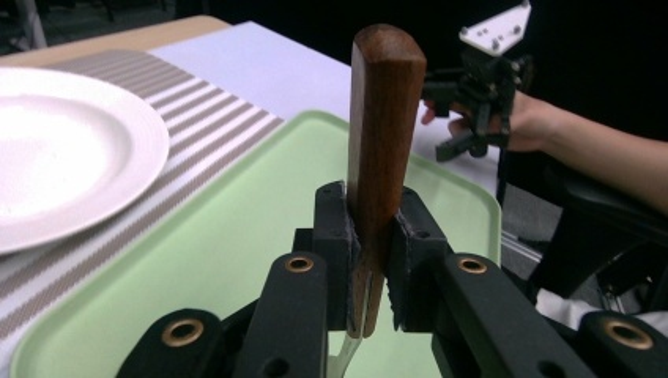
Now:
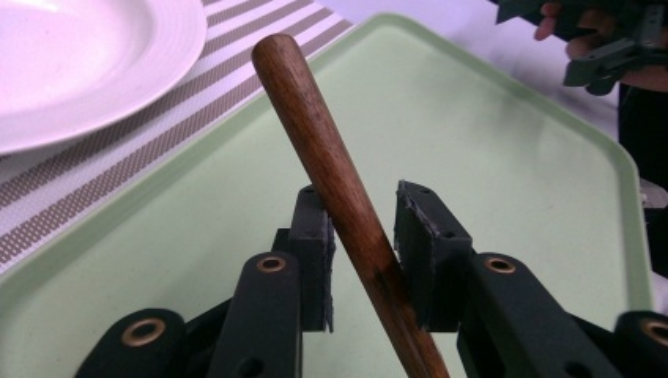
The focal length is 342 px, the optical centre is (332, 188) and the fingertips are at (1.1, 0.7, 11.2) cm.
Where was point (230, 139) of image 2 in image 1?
[195, 213]
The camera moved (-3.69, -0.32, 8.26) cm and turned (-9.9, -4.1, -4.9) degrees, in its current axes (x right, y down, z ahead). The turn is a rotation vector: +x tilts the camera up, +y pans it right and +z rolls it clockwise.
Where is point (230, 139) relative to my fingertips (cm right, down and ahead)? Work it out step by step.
In image 1: (195, 213)
Lens distortion: small
Corrected for the turn = (195, 213) rotated by (9.9, 4.1, 4.9) degrees = (223, 143)
Disparity in x = 223 − 230 = -7 px, too small to triangulate
Depth by eye ≈ 19.5 cm
Right of the camera = (x − centre x) × depth / focal length = (230 − 332) × 19.5 / 342 = -5.8 cm
Down from the camera = (y − centre y) × depth / focal length = (139 − 188) × 19.5 / 342 = -2.8 cm
Offset = (right, down, depth) − fingertips = (-5.8, -2.8, 19.5) − (1.1, 0.7, 11.2) = (-6.9, -3.5, 8.3) cm
Between the fingers? no
